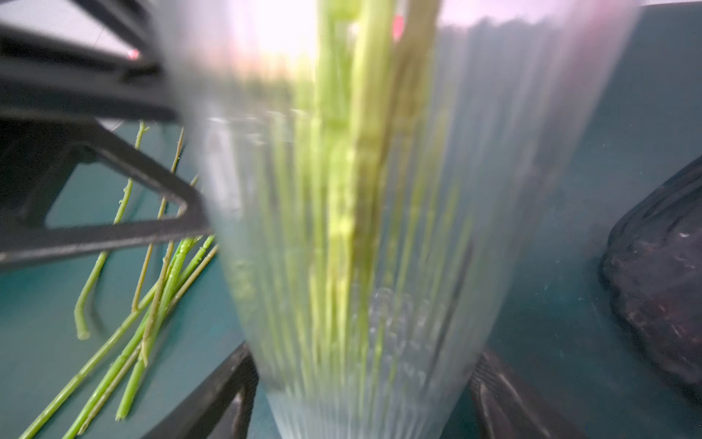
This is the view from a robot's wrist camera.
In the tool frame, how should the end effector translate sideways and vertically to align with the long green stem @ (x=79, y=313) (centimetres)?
left: 25.5 cm, down: 8.6 cm
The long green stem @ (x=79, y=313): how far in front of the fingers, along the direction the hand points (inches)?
approx. 3.9 in
